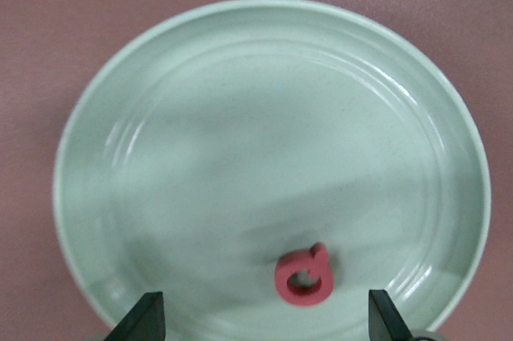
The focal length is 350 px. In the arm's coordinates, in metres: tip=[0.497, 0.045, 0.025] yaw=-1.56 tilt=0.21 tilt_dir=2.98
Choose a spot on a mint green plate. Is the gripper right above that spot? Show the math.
Mint green plate: pixel (257, 129)
Going straight down, the gripper lands at: (270, 266)
Error right in the picture ≈ -0.004 m
Error up in the picture ≈ 0.075 m
Picture right, in the arm's axes = (cos(yaw), sin(yaw)) = (cos(-1.56), sin(-1.56)) = (0.011, -1.000)
Picture up, in the arm's axes = (-sin(yaw), cos(yaw)) = (1.000, 0.011)
Move = error right × picture right + error up × picture up = -0.004 × (0.011, -1.000) + 0.075 × (1.000, 0.011) = (0.075, 0.005) m
New position = tip + move = (0.497, 0.045) + (0.075, 0.005) = (0.572, 0.050) m
Length of the move = √(0.075² + 0.005²) = 0.075 m
Lined up (within 0.02 m)? 0.075 ≥ 0.02, so no
